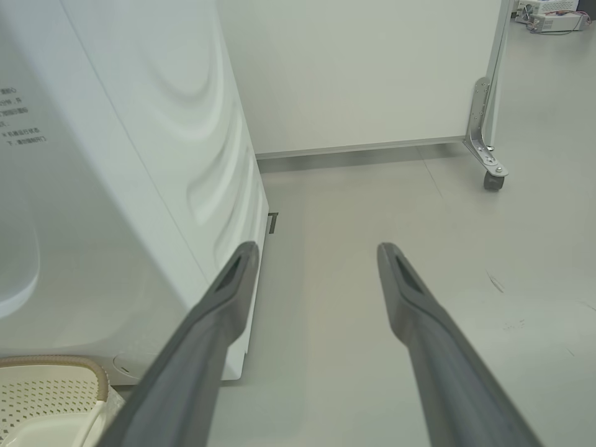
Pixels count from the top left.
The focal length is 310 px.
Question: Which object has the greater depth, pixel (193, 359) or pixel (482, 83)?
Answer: Pixel (482, 83)

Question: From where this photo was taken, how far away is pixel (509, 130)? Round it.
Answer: 105 cm

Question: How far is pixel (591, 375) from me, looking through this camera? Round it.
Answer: 42 cm

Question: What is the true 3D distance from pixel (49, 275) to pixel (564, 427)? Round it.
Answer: 67 cm

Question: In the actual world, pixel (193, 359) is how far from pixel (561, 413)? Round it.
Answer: 57 cm

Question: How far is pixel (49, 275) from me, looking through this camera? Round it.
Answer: 30 cm

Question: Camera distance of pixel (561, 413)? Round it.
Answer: 39 cm

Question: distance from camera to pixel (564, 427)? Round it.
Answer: 38 cm

